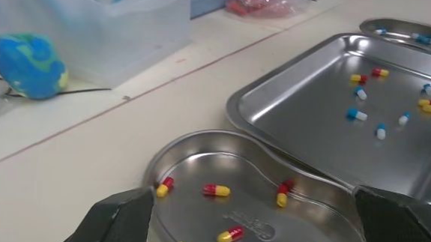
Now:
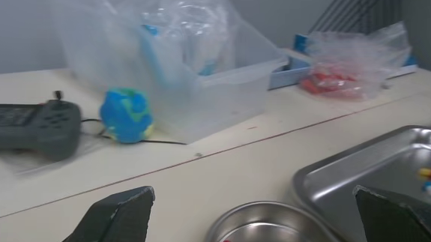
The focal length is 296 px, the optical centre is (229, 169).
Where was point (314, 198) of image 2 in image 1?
[252, 119]
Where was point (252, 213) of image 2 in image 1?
[190, 145]
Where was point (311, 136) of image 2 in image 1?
[243, 60]
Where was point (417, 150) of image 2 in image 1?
[348, 58]
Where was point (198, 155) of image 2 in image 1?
[125, 98]
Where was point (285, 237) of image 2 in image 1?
[226, 162]
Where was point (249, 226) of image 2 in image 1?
[189, 159]
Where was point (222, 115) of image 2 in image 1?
[144, 50]
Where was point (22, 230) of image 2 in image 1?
out of view
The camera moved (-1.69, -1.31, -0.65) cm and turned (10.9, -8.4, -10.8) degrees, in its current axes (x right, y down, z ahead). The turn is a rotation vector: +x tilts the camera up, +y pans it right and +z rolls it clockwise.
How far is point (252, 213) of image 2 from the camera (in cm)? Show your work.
In image 1: (190, 145)
Lens distortion: small
Without the rotation = (190, 145) rotated by (-10.9, 8.4, 10.8) degrees = (233, 198)
Parallax in x = 233 − 252 = -19 px
Pixels from centre = 233 − 229 = 4 px
Depth = (focal length × move right − pixels from centre × move ahead) / parallax = (296 × (-1.69) − 4 × (-0.65)) / (-19) = (-500.24 − (-2.6)) / (-19) = -497.64 / (-19) = 26.2 cm
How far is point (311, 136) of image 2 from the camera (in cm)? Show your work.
In image 1: (243, 60)
Lens distortion: small
Without the rotation = (243, 60) rotated by (-10.9, 8.4, 10.8) degrees = (300, 127)
Parallax in x = 300 − 311 = -11 px
Pixels from centre = 300 − 229 = 71 px
Depth = (focal length × move right − pixels from centre × move ahead) / parallax = (296 × (-1.69) − 71 × (-0.65)) / (-11) = (-500.24 − (-46.15)) / (-11) = -454.09 / (-11) = 41.3 cm
